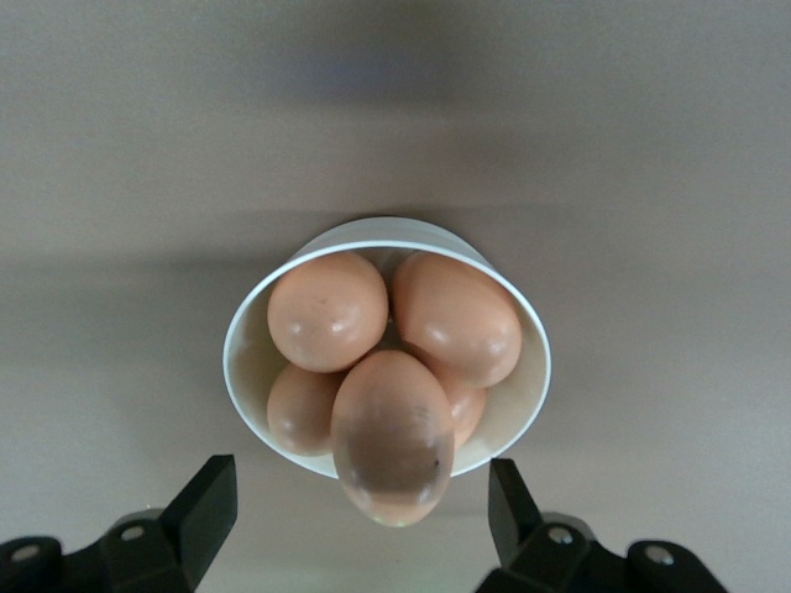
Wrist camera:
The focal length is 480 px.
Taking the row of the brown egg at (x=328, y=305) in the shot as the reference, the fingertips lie below it.
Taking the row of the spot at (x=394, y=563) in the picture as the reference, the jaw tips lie above it.
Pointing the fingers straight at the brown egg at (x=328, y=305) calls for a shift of 1 centimeter to the left and 6 centimeters up.
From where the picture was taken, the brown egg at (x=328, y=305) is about 16 centimeters away.
